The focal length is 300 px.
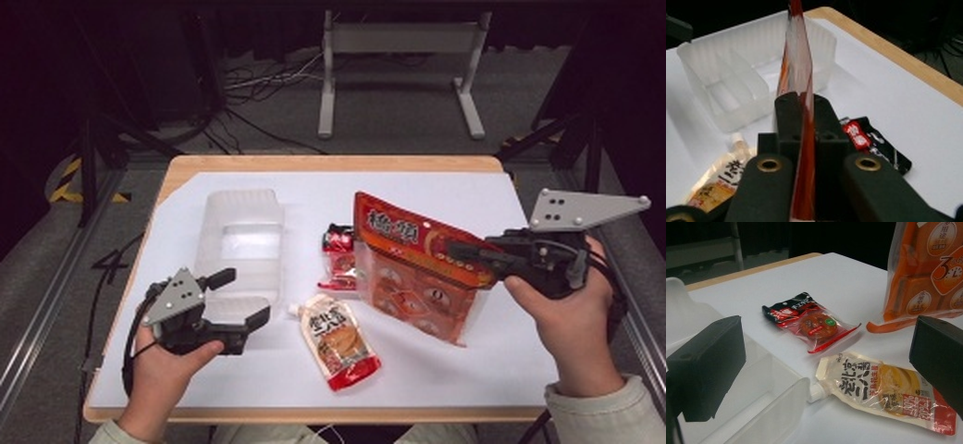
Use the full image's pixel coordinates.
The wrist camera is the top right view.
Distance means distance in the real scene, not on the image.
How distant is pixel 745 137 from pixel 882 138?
200 mm

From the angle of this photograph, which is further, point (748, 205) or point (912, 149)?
point (912, 149)

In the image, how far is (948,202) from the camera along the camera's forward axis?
394 millimetres

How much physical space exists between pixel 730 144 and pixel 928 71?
0.410 m

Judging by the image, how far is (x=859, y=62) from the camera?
59.0 centimetres

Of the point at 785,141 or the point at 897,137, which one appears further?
the point at 897,137

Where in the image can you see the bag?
(795,54)

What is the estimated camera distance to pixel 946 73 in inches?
68.72

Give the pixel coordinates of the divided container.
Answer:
[758,68]

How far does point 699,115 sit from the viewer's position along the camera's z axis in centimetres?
45.8

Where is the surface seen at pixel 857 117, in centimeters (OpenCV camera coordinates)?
(6.7, 0.9, 48.6)

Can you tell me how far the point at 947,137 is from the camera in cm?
47.1

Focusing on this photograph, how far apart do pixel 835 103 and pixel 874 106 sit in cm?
6.2

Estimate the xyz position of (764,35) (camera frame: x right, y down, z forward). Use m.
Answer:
(-0.093, -0.138, 0.529)

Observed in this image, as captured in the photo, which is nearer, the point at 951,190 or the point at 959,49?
the point at 951,190

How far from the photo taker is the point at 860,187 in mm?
64

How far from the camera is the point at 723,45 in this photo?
486 mm

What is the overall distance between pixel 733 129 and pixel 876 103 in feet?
0.792

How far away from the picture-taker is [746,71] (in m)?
0.464
